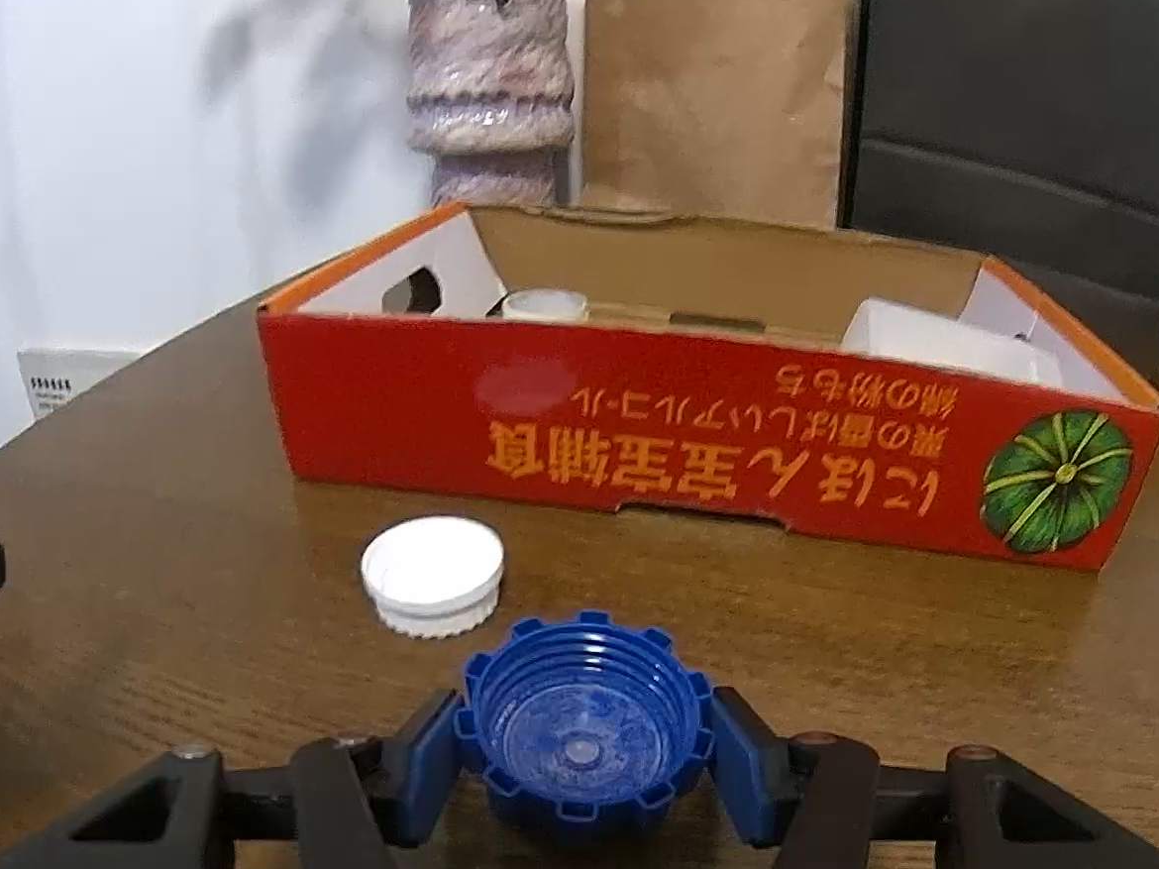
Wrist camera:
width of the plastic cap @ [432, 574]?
1.5 inches

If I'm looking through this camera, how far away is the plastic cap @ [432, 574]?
8.0 inches

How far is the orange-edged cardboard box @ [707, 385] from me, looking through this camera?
8.6 inches

